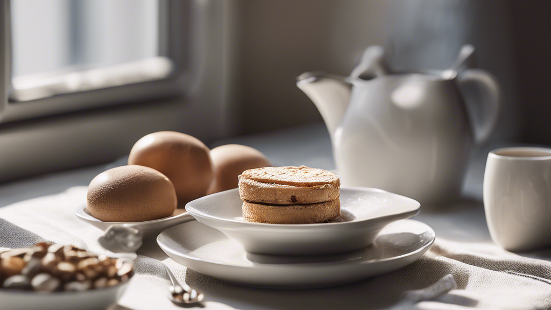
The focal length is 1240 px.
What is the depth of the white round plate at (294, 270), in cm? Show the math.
Edges: (158, 246), (432, 244)
Actual size across the view ≈ 16.1 cm
Size in pixels = √((432 - 158)² + (246 - 244)²) = 274 px
Distance = focal length × actual size / size in pixels = 1240 × 16.1 / 274 = 72.9 cm
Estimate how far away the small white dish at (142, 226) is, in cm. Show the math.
Edges: (75, 215), (194, 218)
Actual size across the view ≈ 7.5 cm
Size in pixels = √((194 - 75)² + (218 - 215)²) = 119 px
Distance = focal length × actual size / size in pixels = 1240 × 7.5 / 119 = 78.2 cm
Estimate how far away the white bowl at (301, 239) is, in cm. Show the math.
Edges: (185, 209), (419, 206)
Actual size across the view ≈ 13.8 cm
Size in pixels = √((419 - 185)² + (209 - 206)²) = 234 px
Distance = focal length × actual size / size in pixels = 1240 × 13.8 / 234 = 73.1 cm
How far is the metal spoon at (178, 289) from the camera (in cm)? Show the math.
Edges: (161, 263), (203, 295)
Actual size across the view ≈ 3.0 cm
Size in pixels = √((203 - 161)² + (295 - 263)²) = 53 px
Distance = focal length × actual size / size in pixels = 1240 × 3.0 / 53 = 70.2 cm
